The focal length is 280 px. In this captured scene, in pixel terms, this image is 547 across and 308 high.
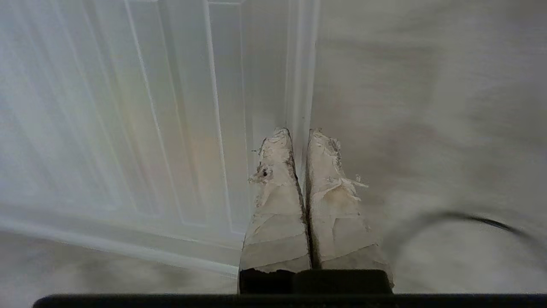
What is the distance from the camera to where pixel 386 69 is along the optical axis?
27.2 cm

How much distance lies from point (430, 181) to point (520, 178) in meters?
0.083

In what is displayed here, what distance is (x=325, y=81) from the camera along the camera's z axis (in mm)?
292

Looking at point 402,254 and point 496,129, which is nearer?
point 496,129

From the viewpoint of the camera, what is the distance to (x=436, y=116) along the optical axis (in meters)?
0.277

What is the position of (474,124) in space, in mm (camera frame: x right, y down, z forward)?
(200, -32, 270)

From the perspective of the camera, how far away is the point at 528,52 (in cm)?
23.9

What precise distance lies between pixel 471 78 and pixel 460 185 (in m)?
0.113

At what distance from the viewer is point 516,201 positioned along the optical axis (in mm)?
287

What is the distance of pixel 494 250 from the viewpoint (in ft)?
1.026

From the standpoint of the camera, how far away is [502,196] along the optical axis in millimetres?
289

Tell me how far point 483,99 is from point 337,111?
0.452 ft

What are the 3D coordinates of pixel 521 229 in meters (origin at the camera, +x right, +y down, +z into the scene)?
(0.271, 0.080, 0.296)

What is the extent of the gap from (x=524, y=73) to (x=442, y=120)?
2.95 inches

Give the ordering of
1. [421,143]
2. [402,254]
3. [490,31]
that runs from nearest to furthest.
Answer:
[490,31] → [421,143] → [402,254]

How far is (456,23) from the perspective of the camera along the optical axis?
24.4cm

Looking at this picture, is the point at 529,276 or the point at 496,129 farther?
the point at 529,276

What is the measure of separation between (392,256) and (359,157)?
14.3 cm

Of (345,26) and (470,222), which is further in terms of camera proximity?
(470,222)

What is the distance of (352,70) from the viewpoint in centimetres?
28.1

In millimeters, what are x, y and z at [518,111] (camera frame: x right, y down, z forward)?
(232, -43, 257)

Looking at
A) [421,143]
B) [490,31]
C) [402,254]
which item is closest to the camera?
[490,31]

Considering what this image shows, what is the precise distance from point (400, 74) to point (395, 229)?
0.604 ft
